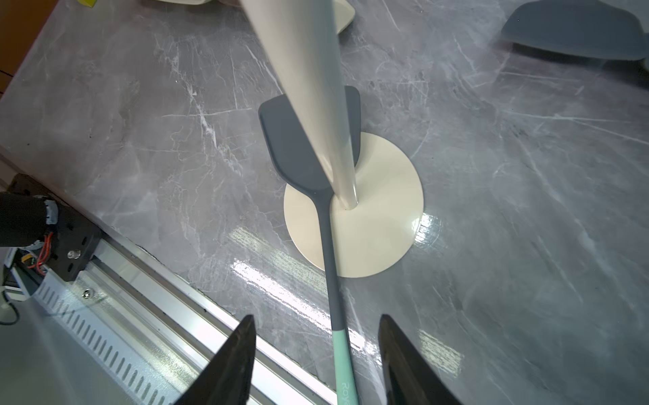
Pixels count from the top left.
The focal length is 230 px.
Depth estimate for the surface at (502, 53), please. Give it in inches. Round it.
9 inches
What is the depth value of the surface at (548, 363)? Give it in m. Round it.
0.18 metres
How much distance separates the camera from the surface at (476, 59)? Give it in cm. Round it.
23 centimetres
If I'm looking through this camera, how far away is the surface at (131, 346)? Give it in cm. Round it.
26 centimetres
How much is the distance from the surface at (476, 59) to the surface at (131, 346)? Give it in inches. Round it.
19 inches
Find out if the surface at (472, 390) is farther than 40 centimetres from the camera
no
